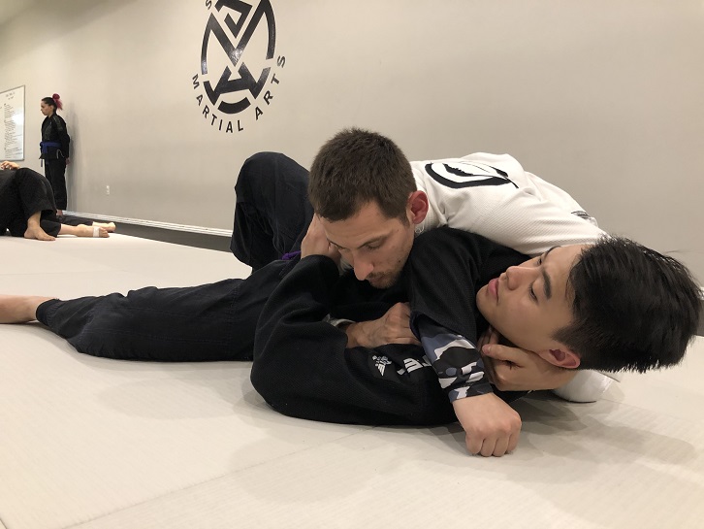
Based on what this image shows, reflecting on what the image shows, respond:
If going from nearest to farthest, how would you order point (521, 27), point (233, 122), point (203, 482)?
point (203, 482), point (521, 27), point (233, 122)

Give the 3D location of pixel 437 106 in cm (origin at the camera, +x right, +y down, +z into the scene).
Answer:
(52, -95, 327)

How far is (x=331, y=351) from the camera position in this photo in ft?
3.18

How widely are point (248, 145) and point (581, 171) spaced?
292 cm

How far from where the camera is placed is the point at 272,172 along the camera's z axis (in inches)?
61.1

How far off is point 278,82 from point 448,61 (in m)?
1.68

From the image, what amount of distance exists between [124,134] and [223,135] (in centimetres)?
205

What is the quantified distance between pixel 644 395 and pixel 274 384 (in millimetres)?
854

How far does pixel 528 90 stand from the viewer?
2.83 meters

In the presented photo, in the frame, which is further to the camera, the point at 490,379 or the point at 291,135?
the point at 291,135

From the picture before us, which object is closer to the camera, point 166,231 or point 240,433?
point 240,433

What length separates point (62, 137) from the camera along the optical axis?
696 cm

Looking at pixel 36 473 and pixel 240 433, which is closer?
pixel 36 473

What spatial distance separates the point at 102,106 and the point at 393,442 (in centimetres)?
698

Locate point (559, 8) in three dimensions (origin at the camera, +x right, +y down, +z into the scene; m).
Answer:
(1.03, -1.27, 2.69)

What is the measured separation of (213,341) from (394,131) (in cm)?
257

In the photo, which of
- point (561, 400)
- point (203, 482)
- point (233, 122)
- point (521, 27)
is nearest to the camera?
point (203, 482)

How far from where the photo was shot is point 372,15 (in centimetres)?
362

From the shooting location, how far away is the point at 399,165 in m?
1.01

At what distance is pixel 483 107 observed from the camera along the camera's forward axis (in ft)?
9.96

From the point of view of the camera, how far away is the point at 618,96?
99.9 inches

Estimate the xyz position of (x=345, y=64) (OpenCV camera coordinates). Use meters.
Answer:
(-0.04, -1.42, 3.85)

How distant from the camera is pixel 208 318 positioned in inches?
50.0
